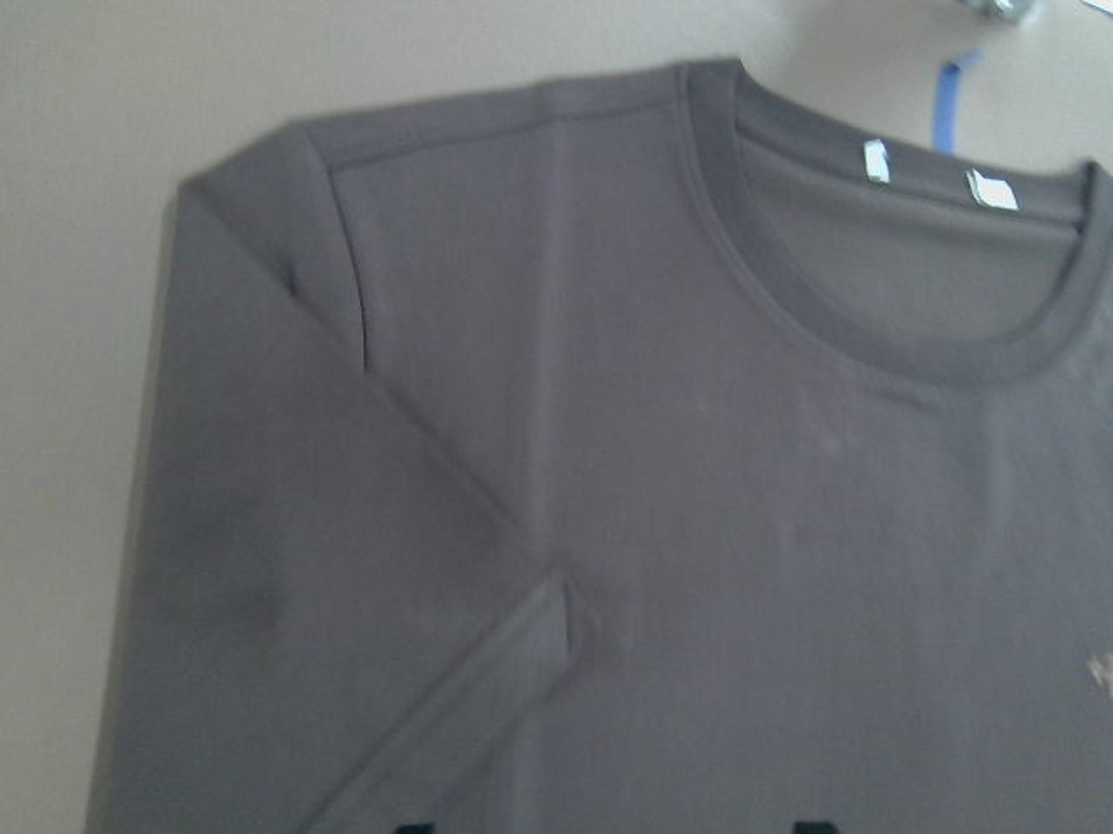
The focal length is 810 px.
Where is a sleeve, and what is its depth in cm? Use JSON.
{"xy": [341, 624], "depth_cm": 22.2}
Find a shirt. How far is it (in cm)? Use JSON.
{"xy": [632, 464], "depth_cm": 25.7}
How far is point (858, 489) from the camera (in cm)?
28.1
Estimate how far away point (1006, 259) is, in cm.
32.2
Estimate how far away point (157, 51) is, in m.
0.237
